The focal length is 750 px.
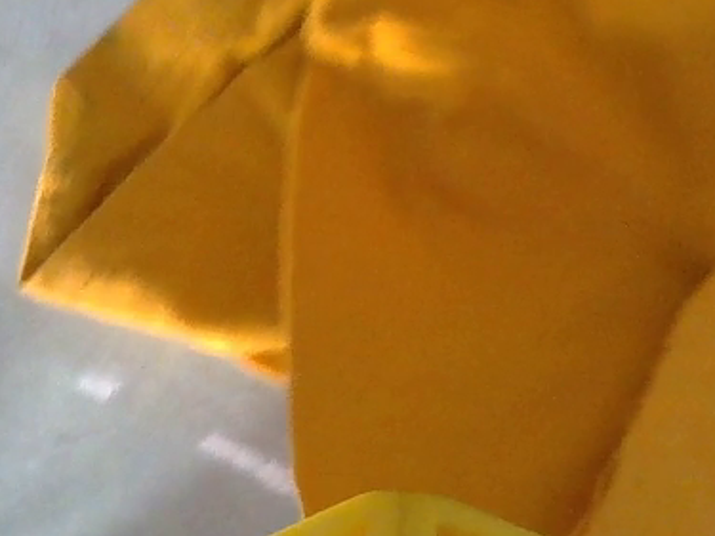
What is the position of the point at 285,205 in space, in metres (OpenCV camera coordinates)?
(-0.020, -0.018, 0.211)

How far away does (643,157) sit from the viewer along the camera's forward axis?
21.6cm

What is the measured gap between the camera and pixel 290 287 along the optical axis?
209mm

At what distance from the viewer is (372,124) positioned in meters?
0.213

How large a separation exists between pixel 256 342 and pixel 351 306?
0.093 ft

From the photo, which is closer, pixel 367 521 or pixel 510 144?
pixel 367 521

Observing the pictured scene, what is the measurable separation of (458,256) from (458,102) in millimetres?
45

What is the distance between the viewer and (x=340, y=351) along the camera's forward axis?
21.1cm

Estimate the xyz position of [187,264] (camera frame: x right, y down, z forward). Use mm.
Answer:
(-45, -1, 205)

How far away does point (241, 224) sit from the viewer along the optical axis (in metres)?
0.209

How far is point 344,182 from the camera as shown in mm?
213

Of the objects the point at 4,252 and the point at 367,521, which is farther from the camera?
the point at 4,252

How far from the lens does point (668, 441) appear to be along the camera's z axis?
205 millimetres

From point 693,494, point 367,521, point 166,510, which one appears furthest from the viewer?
point 166,510

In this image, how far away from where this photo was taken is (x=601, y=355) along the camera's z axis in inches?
8.47

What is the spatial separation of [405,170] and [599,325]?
0.073 meters

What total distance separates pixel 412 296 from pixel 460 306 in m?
0.014

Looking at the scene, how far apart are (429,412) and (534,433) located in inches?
1.19

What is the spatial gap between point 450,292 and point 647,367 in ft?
0.201

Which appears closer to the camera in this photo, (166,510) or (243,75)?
(243,75)

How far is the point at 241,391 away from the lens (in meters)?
0.227

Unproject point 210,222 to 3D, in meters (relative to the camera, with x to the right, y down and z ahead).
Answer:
(-0.040, -0.013, 0.207)

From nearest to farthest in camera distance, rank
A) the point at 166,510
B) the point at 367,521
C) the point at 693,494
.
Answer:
the point at 367,521, the point at 693,494, the point at 166,510
